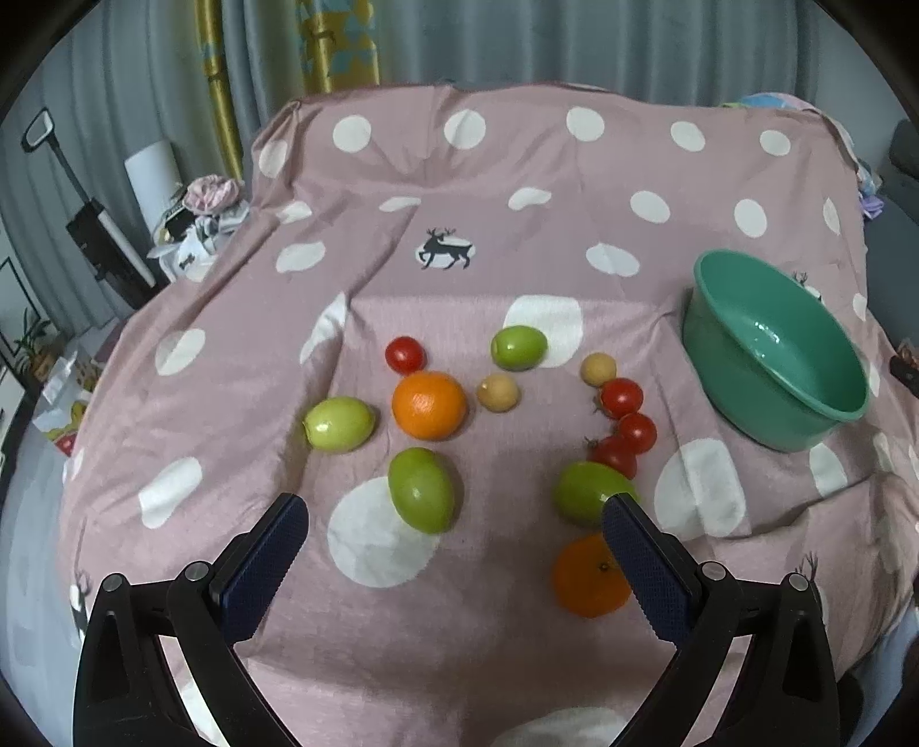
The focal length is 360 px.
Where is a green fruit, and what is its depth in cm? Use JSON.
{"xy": [419, 483], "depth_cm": 18.3}
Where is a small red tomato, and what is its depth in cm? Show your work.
Location: (406, 356)
Opposite edges: (386, 362), (423, 348)
Size in the image = √((423 - 386)² + (362 - 348)²) = 40 px
Physical size ≈ 2.9 cm
Depth = focal length · physical size / size in the image = 360 · 2.9 / 40 = 26.1 cm
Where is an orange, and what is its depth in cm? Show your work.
Location: (429, 400)
Opposite edges: (392, 405), (466, 405)
Size in the image = 466 - 392 = 74 px
Physical size ≈ 4.5 cm
Depth = focal length · physical size / size in the image = 360 · 4.5 / 74 = 21.9 cm
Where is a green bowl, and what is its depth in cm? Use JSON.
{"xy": [754, 359], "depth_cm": 16.6}
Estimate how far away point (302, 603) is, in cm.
15.6
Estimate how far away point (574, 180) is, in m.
0.465
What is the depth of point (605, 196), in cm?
45.7
